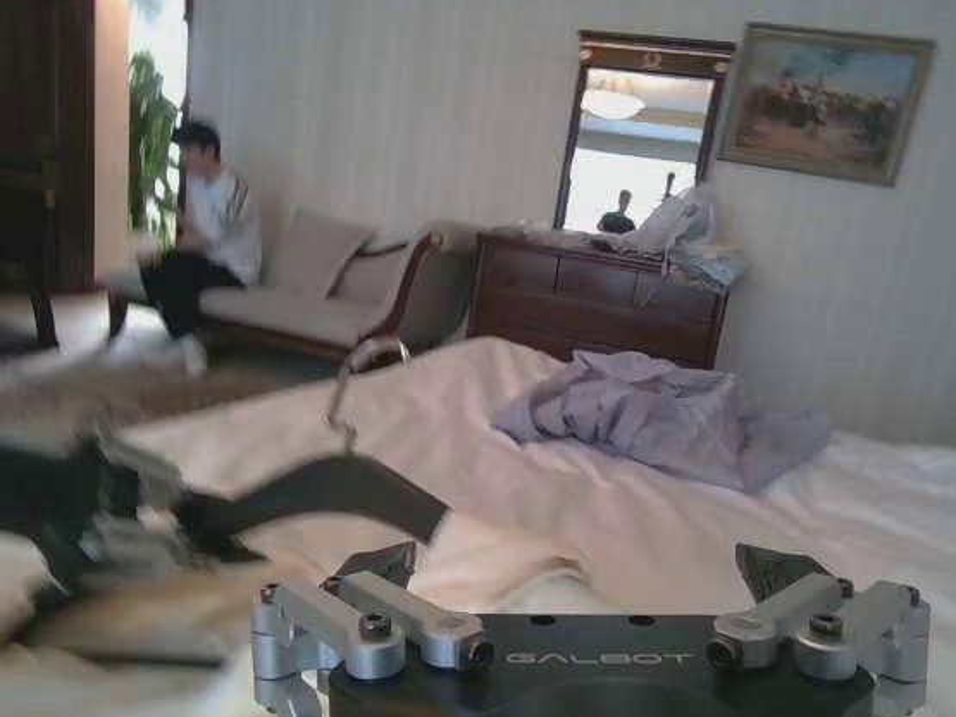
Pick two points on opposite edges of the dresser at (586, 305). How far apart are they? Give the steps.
Real span: about 111.7 cm
Edge pixels: (476, 287), (721, 327)
Apparent span = sqrt((721 - 476)^2 + (327 - 287)^2) = 248 px
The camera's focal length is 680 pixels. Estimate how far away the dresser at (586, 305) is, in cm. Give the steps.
Depth = focal length * real span / apparent span = 680 * 111.7 / 248 = 306.3 cm
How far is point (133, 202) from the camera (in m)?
4.629
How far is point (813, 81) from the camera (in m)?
3.021
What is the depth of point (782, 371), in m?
3.293
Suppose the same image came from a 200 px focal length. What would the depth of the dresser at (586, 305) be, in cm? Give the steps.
Depth = focal length * real span / apparent span = 200 * 111.7 / 248 = 90.1 cm
